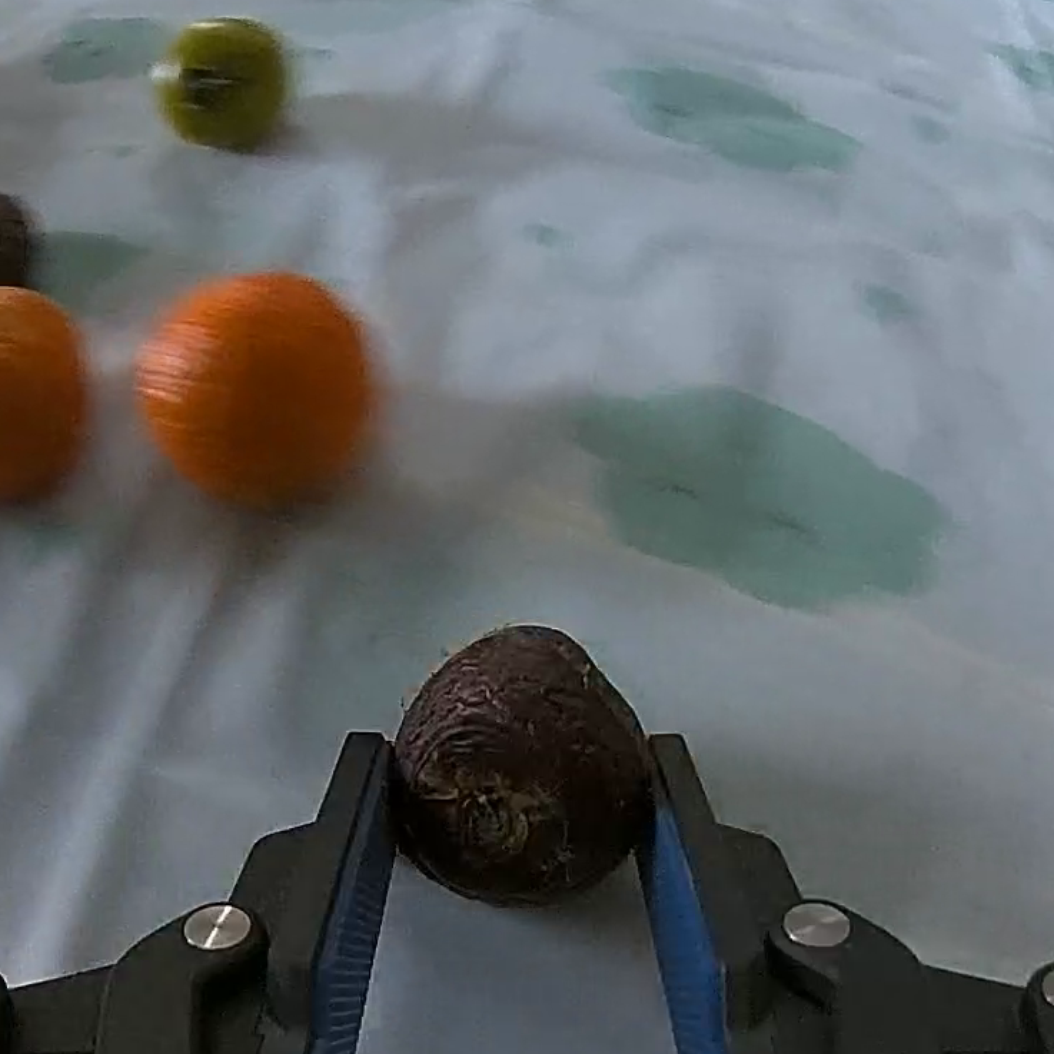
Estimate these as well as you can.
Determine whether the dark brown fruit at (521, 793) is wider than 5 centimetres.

nope

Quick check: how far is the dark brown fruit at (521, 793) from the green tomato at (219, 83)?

18.2 centimetres

